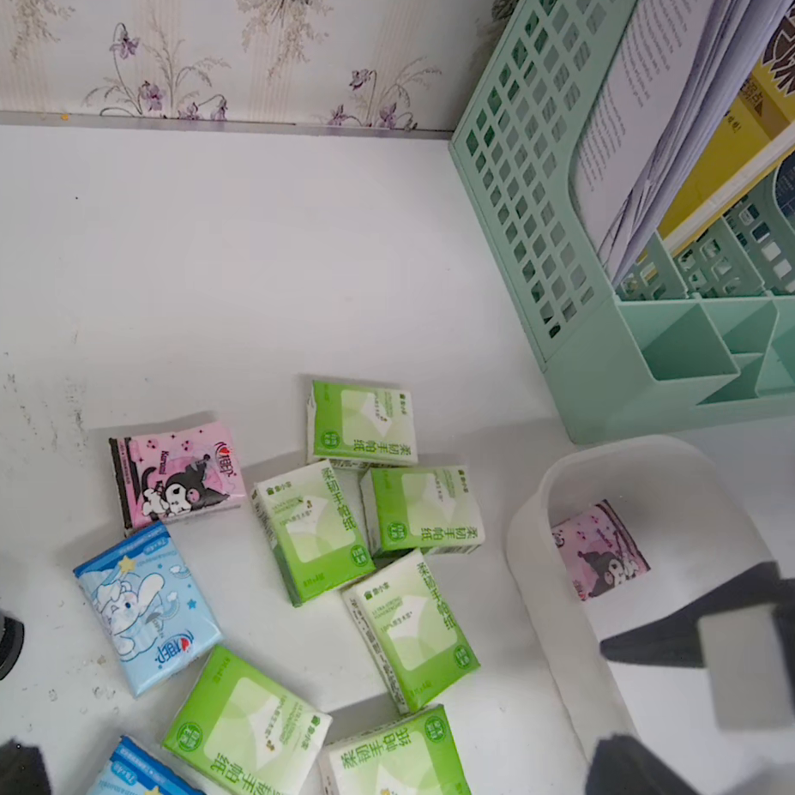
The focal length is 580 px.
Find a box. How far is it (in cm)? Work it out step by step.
Position in the image: (300, 505)
Opposite edges: (289, 473), (334, 588)
Span in pixels = sqrt((334 - 289)^2 + (588 - 473)^2) = 123 px
Physical span ≈ 7.2 cm
Depth = focal length * physical span / span in pixels = 580 * 7.2 / 123 = 34.0 cm
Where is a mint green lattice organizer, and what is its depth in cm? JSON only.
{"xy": [752, 327], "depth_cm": 47.6}
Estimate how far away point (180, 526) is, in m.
0.364
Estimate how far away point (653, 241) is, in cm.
46.7
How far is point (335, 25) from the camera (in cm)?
51.7
